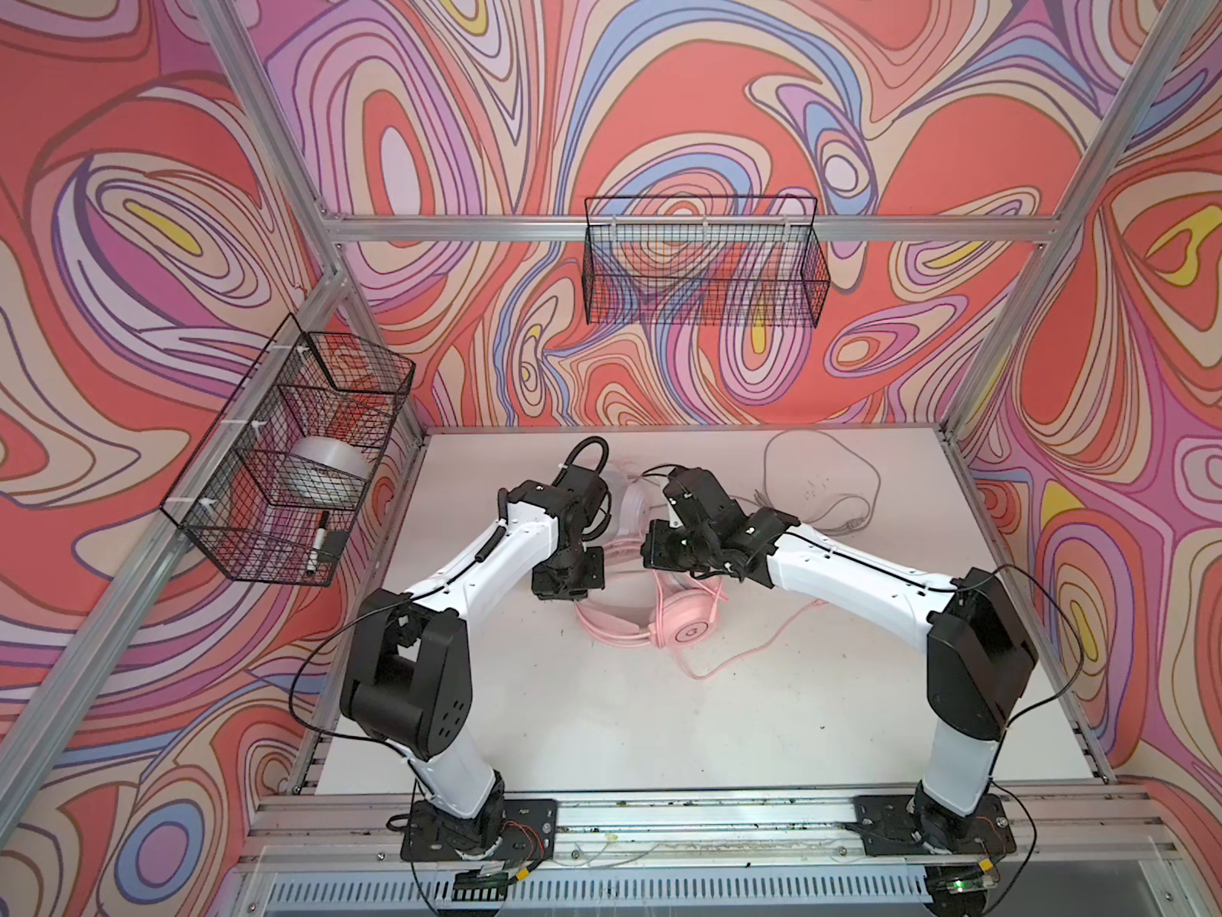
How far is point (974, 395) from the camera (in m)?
1.213
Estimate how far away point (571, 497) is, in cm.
64.8
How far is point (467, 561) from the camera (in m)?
0.535
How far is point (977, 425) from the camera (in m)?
1.209
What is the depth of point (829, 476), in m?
1.162
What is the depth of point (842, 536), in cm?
106.5
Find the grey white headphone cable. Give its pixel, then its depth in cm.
(878, 489), 114.1 cm
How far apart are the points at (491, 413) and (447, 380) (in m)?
0.119
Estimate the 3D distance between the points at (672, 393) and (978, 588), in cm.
82.5
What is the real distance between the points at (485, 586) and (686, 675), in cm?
45.6
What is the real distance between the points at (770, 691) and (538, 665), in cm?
36.7
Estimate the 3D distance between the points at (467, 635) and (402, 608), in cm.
6.4
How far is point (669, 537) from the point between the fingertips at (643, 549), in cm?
10.7
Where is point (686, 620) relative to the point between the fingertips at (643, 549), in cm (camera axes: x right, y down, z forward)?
6.3, 9.2, -7.1
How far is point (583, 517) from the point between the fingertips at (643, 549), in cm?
19.9
